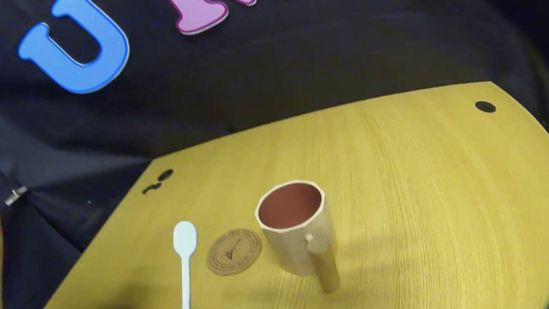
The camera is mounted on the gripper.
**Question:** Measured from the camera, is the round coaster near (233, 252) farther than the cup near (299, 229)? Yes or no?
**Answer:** Yes

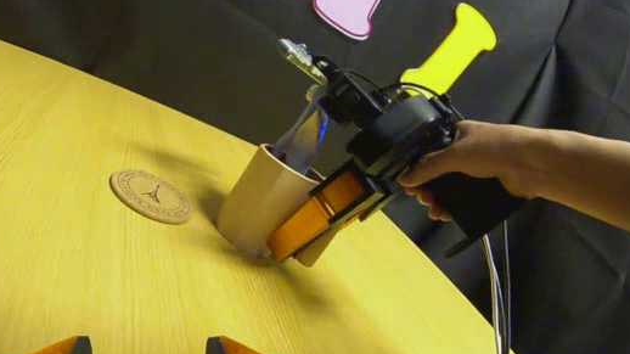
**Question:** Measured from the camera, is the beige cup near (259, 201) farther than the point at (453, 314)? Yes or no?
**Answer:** No

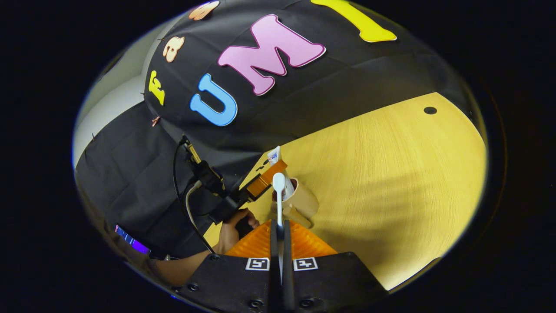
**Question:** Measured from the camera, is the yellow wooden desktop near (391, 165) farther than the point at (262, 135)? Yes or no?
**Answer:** No

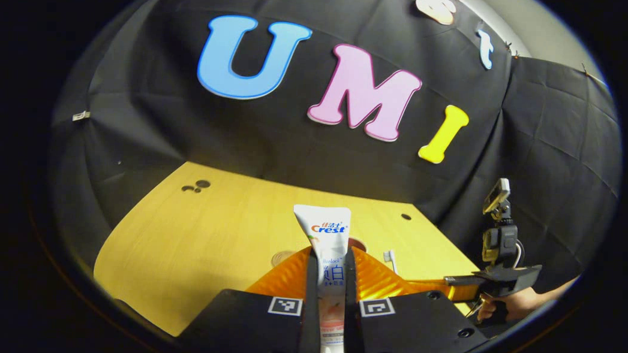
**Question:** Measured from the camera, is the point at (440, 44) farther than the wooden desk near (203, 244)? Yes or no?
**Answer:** Yes

